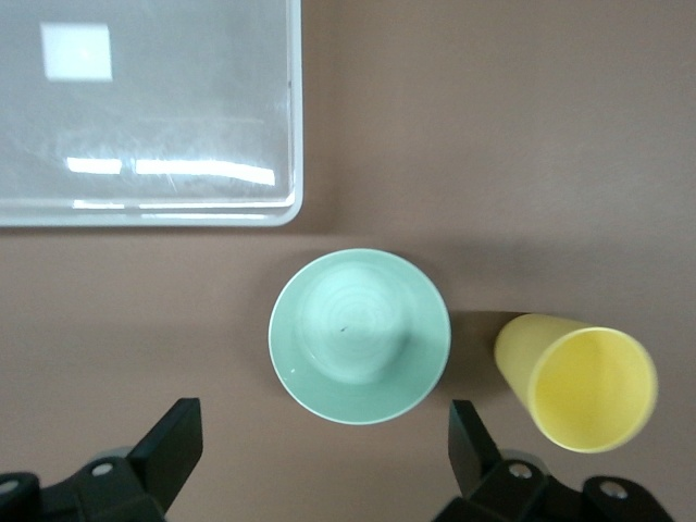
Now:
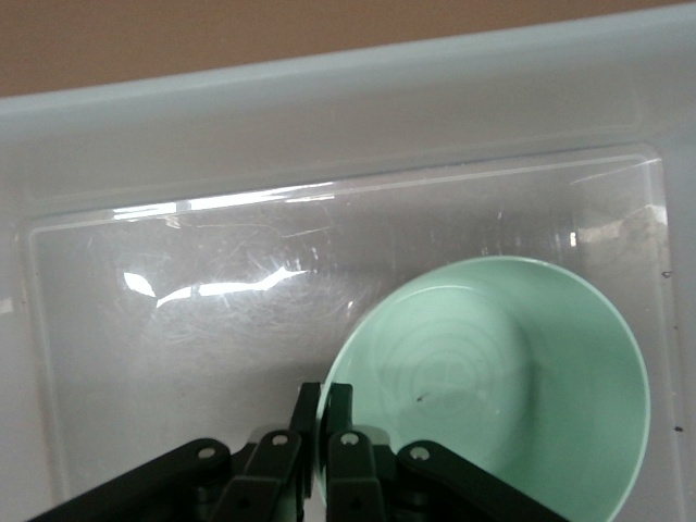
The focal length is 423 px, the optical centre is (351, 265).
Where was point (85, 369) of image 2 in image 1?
out of view
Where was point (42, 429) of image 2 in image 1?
out of view
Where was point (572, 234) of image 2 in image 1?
out of view
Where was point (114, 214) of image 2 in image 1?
out of view
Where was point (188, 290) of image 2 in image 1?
out of view
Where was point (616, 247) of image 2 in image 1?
out of view
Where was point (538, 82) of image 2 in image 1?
out of view
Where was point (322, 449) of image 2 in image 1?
on the gripper
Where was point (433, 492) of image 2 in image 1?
on the gripper
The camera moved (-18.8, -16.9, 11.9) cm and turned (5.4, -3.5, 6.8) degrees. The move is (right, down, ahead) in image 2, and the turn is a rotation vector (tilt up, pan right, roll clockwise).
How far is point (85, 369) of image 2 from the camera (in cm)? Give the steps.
Match in image 1: out of view, so can't triangulate
Depth by eye ≈ 19.6 cm
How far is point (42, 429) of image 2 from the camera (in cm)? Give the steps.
Match in image 1: out of view, so can't triangulate
Depth by eye ≈ 19.5 cm
